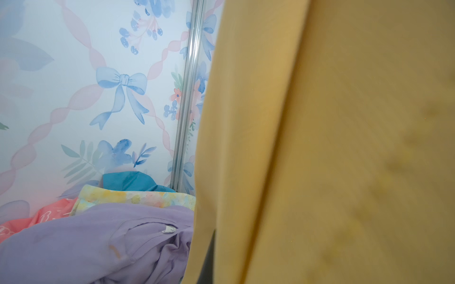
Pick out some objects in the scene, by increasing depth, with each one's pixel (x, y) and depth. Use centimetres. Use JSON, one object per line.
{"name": "lavender shirt", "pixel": [111, 243], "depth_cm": 25.2}
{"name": "yellow floral cloth", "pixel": [89, 196], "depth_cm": 36.1}
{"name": "teal cloth", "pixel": [129, 181], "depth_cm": 52.7}

